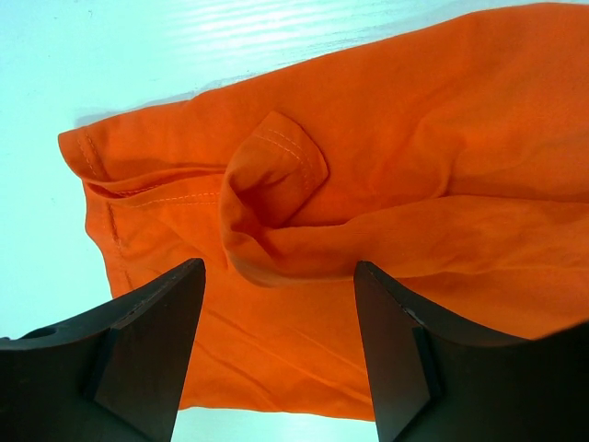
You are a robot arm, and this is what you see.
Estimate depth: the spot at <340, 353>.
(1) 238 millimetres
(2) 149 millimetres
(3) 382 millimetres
1
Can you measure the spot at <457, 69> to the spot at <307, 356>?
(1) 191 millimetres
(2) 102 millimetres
1
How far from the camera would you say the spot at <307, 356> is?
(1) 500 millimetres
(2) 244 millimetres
2
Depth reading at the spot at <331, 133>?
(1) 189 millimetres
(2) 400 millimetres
1
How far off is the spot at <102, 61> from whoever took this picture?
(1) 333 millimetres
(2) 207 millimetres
2
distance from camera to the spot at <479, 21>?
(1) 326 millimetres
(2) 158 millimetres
2
